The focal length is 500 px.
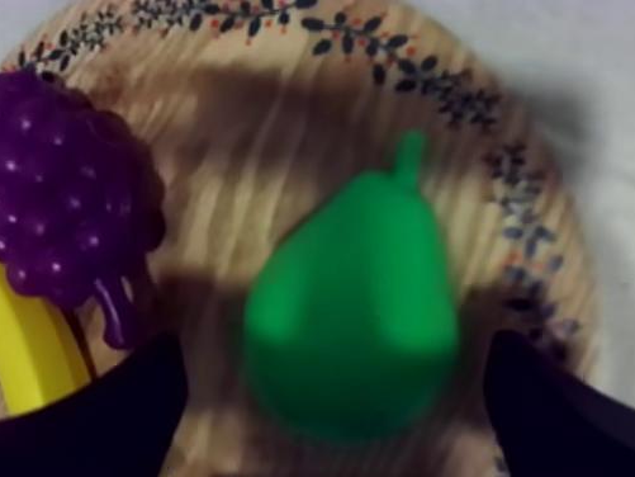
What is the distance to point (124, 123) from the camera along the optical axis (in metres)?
0.18

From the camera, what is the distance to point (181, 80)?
17.9 centimetres

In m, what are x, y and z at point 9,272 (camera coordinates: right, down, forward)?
(-0.103, 0.011, 0.140)

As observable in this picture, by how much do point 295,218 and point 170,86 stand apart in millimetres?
72

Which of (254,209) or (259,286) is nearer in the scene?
(259,286)

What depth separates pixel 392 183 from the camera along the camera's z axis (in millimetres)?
141

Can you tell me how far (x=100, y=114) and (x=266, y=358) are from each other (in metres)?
0.12

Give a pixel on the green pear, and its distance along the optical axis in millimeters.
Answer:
[358, 317], 120 millimeters

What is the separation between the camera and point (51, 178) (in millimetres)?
139

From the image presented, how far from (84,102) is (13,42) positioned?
7.3 centimetres

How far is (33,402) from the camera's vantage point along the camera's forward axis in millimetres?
154

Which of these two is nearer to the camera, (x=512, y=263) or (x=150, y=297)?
(x=512, y=263)

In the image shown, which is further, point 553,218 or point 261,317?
point 553,218

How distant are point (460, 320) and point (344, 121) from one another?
0.08 metres

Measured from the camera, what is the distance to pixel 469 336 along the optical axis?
16.2 centimetres

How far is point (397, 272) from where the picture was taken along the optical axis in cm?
12.4

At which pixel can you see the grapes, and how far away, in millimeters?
(53, 203), 138 millimeters

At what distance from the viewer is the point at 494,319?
15.9 centimetres

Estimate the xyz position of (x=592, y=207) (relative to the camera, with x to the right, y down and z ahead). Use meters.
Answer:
(0.104, -0.012, 0.167)

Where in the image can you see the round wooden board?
(256, 113)
